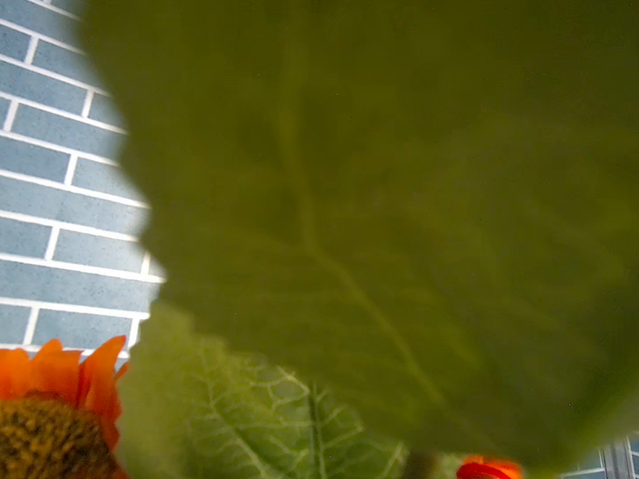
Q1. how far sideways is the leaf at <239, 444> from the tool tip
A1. left 2.2 cm

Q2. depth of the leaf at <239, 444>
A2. 10.9 cm

